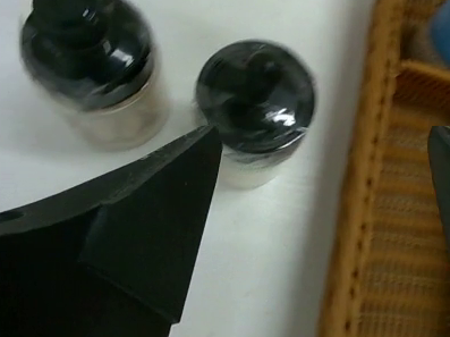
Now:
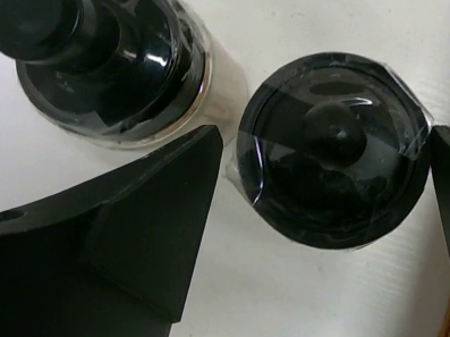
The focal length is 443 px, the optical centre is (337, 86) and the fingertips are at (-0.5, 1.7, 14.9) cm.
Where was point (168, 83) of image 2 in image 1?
[132, 66]
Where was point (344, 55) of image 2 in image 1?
[261, 43]
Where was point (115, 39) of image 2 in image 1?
[104, 32]
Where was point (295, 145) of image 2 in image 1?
[235, 91]
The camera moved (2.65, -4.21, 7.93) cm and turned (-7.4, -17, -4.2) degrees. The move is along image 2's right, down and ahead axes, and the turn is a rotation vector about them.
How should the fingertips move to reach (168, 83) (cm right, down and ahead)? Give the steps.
Same point in image 1: (132, 66)
Lens distortion: small
With the camera's turn undone = (132, 66) rotated by (7.4, 17, 4.2) degrees = (278, 2)
Parallax in x = 278 − 168 = 110 px
Pixels from centre = 278 − 337 = -59 px
Depth = (focal length × move right − pixels from centre × move ahead) / parallax = (443 × 2.65 − (-59) × 7.93) / 110 = (1173.95 − (-467.87)) / 110 = 1641.82 / 110 = 14.9 cm
Right of the camera = (x − centre x) × depth / focal length = (168 − 337) × 14.9 / 443 = -5.7 cm
Down from the camera = (y − centre y) × depth / focal length = (83 − 86) × 14.9 / 443 = -0.1 cm
From the fingertips = (right, down, depth) − fingertips = (-5.7, -0.1, 14.9) − (-0.5, 1.7, 14.9) = (-5.2, -1.8, 0.0) cm
Between the fingers? no
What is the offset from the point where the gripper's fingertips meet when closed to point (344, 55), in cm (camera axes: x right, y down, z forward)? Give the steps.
Same point in image 1: (261, 43)
Lens distortion: small
With the camera's turn undone = (261, 43) rotated by (7.4, 17, 4.2) degrees = (399, -16)
Parallax in y = -16 − 55 = -71 px
Pixels from centre = -16 − 86 = -102 px
Depth = (focal length × move down − pixels from centre × move ahead) / parallax = (443 × (-4.21) − (-102) × 7.93) / (-71) = (-1865.03 − (-808.86)) / (-71) = -1056.17 / (-71) = 14.9 cm
Right of the camera = (x − centre x) × depth / focal length = (344 − 337) × 14.9 / 443 = 0.2 cm
Down from the camera = (y − centre y) × depth / focal length = (55 − 86) × 14.9 / 443 = -1.0 cm
From the fingertips = (right, down, depth) − fingertips = (0.2, -1.0, 14.9) − (-0.5, 1.7, 14.9) = (0.7, -2.7, 0.0) cm
Between the fingers? no
